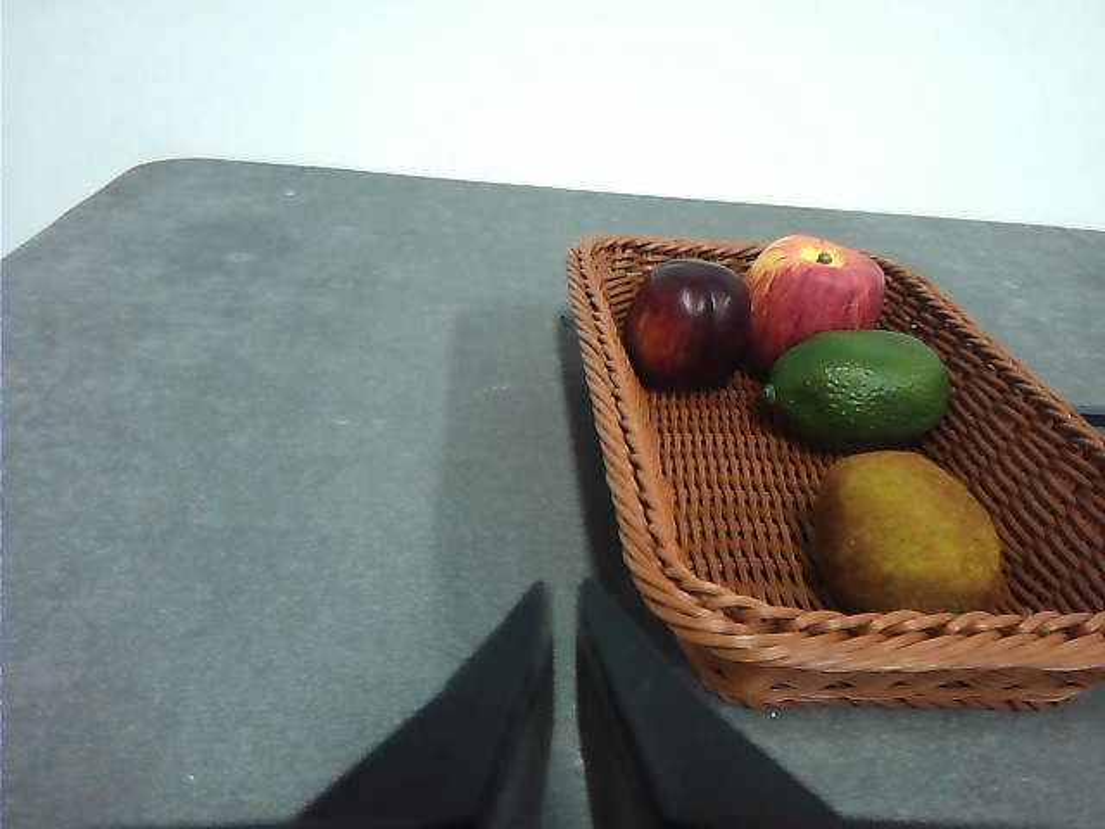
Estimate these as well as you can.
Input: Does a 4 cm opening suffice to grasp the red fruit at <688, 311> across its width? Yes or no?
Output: No.
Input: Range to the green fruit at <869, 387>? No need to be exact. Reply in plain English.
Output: The green fruit at <869, 387> appears at a camera distance of 34 cm.
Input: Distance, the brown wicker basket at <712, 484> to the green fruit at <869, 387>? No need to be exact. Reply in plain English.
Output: Taking depth into account, the brown wicker basket at <712, 484> and the green fruit at <869, 387> are 8 cm apart.
